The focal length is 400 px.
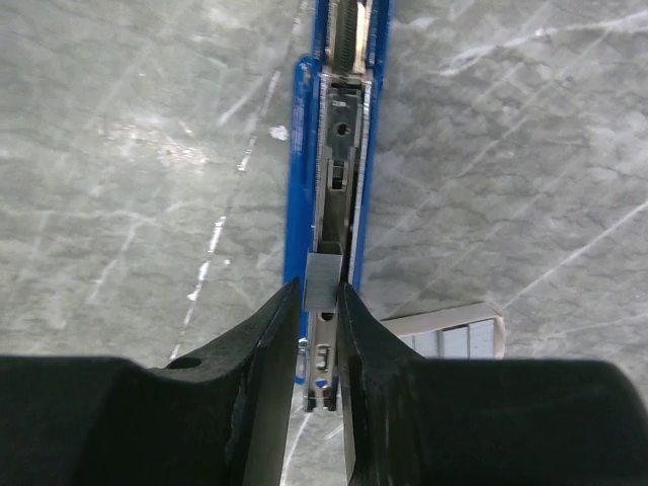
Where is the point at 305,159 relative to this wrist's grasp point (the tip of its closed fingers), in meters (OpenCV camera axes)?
(-0.005, -0.049, 0.002)

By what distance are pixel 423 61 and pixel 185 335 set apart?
0.16 meters

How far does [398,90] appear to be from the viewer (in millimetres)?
153

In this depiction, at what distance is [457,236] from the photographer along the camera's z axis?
0.597ft

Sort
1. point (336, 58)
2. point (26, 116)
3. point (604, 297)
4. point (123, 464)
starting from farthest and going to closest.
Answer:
1. point (604, 297)
2. point (26, 116)
3. point (336, 58)
4. point (123, 464)

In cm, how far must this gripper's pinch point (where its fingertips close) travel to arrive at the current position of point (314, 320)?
1.5

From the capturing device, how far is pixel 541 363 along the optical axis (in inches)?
1.35

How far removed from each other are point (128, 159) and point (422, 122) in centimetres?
11.7

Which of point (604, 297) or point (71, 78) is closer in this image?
point (71, 78)

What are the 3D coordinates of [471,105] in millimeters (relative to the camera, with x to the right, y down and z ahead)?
(56, -54, 158)

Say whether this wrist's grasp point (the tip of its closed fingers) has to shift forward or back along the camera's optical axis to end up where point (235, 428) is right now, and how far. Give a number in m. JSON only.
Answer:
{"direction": "back", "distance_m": 0.092}

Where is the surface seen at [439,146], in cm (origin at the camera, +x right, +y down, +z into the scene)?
(4.5, -3.9, 16.3)

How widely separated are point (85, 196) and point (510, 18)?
0.582 ft

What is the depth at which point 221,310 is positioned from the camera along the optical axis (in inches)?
7.37

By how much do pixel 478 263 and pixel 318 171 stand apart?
0.10 meters

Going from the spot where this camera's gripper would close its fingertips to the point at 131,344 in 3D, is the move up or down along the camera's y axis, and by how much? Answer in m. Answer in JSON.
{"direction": "down", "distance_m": 0.032}

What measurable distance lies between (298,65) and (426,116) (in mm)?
54

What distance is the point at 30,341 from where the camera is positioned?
185mm

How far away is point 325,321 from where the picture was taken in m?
0.16

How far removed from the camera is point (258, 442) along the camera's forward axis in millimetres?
67

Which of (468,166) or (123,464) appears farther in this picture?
(468,166)

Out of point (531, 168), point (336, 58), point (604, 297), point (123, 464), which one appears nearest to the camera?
point (123, 464)

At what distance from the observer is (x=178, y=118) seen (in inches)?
5.89

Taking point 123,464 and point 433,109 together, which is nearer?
point 123,464

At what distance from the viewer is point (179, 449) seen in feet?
0.14

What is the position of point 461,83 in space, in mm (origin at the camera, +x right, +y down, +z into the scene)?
(50, -61, 154)

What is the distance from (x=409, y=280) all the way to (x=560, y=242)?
7.4 centimetres
